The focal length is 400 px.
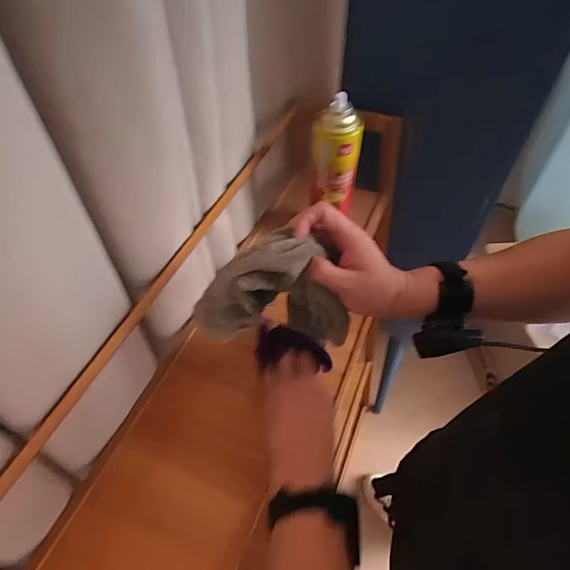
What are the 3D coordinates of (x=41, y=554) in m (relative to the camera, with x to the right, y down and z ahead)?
(-0.265, 0.293, 0.440)

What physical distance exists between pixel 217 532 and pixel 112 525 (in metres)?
0.119

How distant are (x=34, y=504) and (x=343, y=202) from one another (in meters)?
0.572

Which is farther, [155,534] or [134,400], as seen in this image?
[134,400]

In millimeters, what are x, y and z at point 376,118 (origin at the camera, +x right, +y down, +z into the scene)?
(154, -280, 680)

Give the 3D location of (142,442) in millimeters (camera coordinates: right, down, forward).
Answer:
(-180, 199, 511)

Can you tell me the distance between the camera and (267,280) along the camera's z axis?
1.274 feet

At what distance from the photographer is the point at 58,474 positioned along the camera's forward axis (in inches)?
18.65

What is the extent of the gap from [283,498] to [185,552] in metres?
0.173

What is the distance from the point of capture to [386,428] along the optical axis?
1585 mm

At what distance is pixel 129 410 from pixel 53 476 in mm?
107

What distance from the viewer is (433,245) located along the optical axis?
851 millimetres

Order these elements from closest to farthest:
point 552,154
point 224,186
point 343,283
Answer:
1. point 343,283
2. point 224,186
3. point 552,154

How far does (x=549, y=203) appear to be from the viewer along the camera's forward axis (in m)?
1.551

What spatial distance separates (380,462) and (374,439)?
0.090 metres

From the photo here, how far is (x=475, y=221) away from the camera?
0.790 metres

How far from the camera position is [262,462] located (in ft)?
1.676

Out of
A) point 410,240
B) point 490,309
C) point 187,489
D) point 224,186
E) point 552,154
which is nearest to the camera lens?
point 490,309

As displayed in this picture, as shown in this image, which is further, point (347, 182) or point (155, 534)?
point (347, 182)

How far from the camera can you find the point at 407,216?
0.782 metres

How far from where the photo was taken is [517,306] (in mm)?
432

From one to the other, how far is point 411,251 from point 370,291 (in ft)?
1.639

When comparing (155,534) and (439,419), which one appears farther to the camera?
(439,419)
